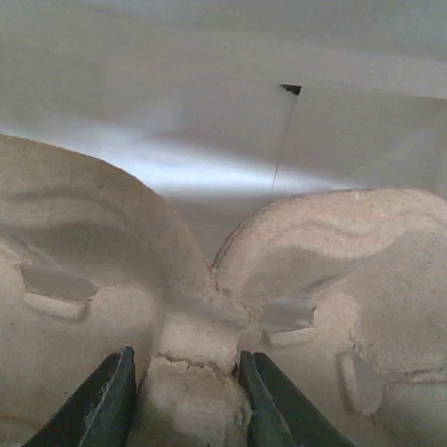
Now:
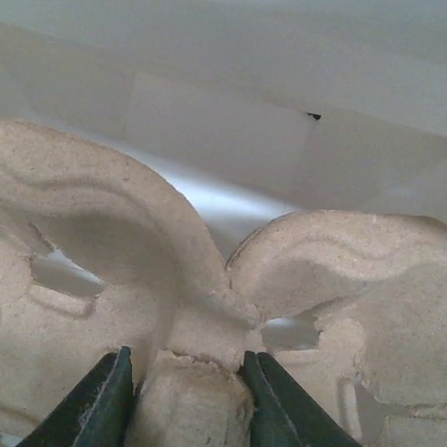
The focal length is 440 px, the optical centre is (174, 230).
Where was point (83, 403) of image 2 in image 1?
on the gripper
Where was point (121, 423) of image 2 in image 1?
on the gripper
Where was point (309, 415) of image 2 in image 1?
on the gripper
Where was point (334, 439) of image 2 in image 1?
on the gripper
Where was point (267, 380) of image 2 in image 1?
on the gripper
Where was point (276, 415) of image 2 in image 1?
on the gripper
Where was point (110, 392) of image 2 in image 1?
on the gripper
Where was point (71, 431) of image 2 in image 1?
on the gripper
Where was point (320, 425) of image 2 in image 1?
on the gripper
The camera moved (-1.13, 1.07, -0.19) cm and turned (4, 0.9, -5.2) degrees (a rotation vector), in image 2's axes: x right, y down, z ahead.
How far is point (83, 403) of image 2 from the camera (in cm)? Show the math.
In image 1: it moves with the camera, so can't triangulate
Depth: about 7.2 cm
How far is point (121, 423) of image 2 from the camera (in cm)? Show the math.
In image 1: it moves with the camera, so can't triangulate
Depth: about 8.6 cm
